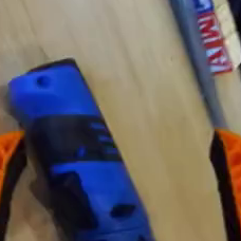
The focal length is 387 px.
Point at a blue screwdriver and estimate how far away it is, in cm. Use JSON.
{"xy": [73, 169], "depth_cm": 19.7}
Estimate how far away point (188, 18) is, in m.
0.340
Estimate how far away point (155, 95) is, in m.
0.313
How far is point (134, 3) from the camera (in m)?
0.300
